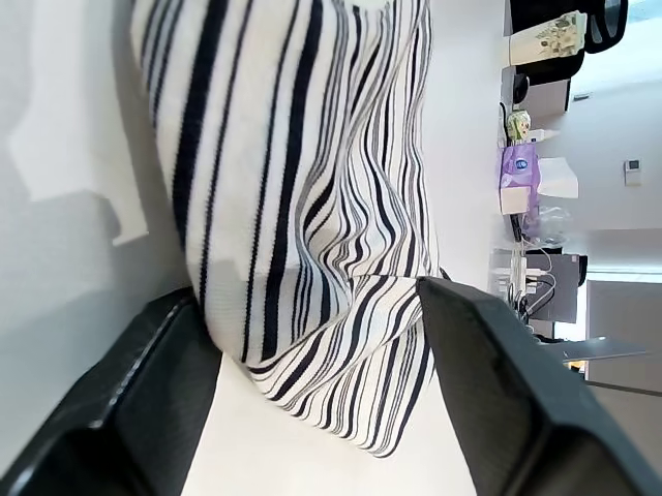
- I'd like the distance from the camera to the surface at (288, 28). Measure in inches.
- 2.7 inches
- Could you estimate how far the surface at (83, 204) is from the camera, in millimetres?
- 71 millimetres
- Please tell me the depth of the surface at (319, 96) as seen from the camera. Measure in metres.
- 0.078 metres
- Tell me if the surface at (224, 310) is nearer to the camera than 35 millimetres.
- nope
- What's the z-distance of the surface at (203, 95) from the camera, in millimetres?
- 64 millimetres
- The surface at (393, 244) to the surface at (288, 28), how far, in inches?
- 4.4 inches
